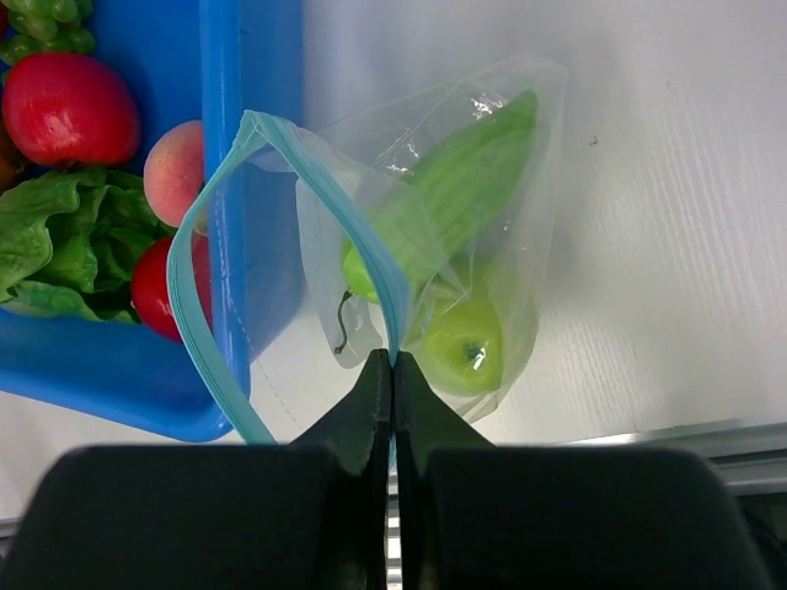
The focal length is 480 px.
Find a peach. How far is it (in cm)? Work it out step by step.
Pixel: (174, 175)
Opposite edges: (174, 128), (174, 225)
Span in the image = 225 - 128 = 97 px
True span ~ 5.8 cm
Depth = focal length * true span / span in the image = 480 * 5.8 / 97 = 28.7 cm
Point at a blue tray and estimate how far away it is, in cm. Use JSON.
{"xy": [209, 60], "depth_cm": 20.5}
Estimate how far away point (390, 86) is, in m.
0.304
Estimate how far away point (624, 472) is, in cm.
3.3
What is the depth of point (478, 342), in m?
0.259
